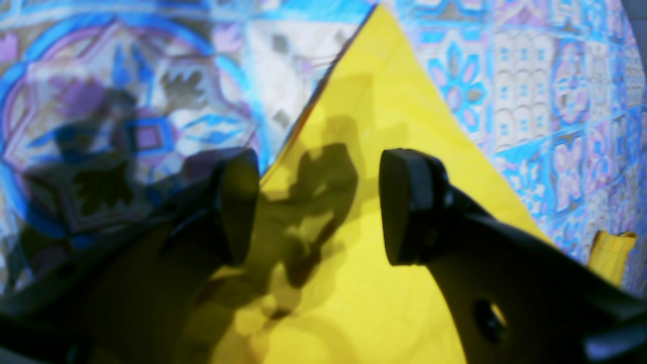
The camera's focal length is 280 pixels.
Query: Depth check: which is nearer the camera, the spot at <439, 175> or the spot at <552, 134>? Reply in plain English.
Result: The spot at <439, 175> is closest.
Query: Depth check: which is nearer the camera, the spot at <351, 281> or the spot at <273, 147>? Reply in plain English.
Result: The spot at <273, 147> is closest.
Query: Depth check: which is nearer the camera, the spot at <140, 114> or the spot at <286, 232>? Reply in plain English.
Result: The spot at <140, 114> is closest.
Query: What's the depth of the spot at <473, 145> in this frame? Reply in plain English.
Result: I'd say 7.4 inches.
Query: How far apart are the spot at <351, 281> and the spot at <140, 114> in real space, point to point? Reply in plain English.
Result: Somewhere around 4.7 inches.
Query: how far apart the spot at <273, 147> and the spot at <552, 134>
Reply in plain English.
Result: About 10.4 inches apart.
